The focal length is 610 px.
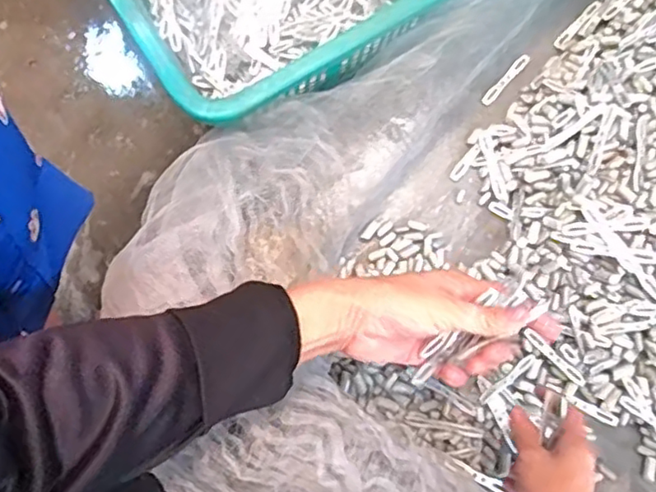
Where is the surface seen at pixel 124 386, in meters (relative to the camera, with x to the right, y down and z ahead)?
(-0.098, 0.068, 0.297)

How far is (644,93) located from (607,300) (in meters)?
0.20

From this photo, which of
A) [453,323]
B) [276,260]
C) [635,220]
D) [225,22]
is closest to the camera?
[453,323]

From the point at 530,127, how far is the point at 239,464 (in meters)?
0.41

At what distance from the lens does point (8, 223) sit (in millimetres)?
329

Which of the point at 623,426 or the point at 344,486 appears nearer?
the point at 344,486

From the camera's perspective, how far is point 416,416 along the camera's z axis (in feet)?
1.74

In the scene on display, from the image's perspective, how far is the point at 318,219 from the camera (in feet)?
1.68

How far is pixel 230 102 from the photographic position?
49.8 centimetres

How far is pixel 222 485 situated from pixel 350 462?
8.5cm

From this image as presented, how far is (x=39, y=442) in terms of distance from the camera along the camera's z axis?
271 millimetres

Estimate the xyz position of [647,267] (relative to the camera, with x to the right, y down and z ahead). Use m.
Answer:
(0.273, 0.019, 0.524)

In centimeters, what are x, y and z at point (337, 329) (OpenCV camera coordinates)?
(0.6, 5.2, 38.0)

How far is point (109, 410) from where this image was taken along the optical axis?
0.29 metres

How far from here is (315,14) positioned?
1.937ft

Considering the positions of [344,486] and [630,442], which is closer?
[344,486]

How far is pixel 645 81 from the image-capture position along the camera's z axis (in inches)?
23.01

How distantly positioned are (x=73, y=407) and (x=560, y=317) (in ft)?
1.37

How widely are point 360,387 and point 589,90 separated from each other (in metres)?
0.35

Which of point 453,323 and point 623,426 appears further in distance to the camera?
point 623,426

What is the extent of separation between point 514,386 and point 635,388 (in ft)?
0.34

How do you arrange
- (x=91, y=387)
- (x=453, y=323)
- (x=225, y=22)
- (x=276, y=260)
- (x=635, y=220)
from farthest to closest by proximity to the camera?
1. (x=225, y=22)
2. (x=635, y=220)
3. (x=276, y=260)
4. (x=453, y=323)
5. (x=91, y=387)

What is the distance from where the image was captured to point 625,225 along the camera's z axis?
1.756ft
